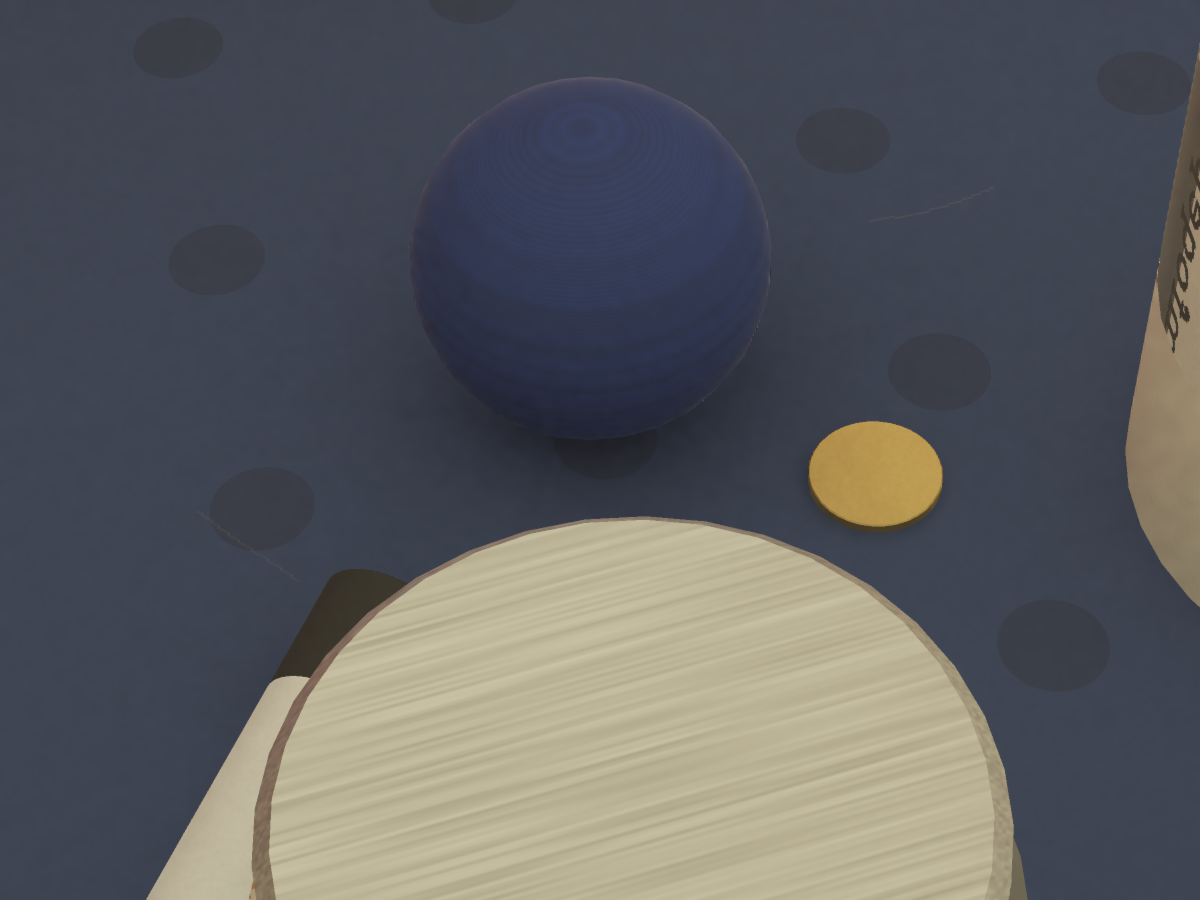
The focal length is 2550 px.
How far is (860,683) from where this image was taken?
0.257 m

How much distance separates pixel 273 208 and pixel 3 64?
0.067 m

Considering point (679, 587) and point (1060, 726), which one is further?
point (1060, 726)

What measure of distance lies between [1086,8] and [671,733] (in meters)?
0.261

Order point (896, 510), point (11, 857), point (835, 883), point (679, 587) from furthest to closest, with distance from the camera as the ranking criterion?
1. point (896, 510)
2. point (11, 857)
3. point (679, 587)
4. point (835, 883)

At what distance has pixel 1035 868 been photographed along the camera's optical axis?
0.361m

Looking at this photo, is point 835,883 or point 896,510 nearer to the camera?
point 835,883

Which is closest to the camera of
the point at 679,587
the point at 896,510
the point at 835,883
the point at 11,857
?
the point at 835,883

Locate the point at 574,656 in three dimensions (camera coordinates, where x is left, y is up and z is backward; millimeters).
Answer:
(3, -21, -261)

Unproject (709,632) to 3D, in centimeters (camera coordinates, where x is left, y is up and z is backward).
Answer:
(-1.1, -1.9, -26.2)

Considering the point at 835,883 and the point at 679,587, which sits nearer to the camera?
the point at 835,883

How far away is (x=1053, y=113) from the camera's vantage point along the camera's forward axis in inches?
18.02

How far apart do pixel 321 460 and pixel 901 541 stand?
0.095m

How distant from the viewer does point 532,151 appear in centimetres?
37.7

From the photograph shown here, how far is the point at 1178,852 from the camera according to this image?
36.2 centimetres

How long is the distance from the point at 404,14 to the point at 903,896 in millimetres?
278

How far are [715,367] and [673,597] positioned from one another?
127 millimetres

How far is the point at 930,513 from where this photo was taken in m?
0.402

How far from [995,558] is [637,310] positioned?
71mm

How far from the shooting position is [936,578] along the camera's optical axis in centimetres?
39.4

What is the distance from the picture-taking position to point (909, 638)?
0.854ft

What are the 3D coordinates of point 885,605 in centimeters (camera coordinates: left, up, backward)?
(-3.0, -1.6, -26.4)

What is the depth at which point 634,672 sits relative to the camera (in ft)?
0.850
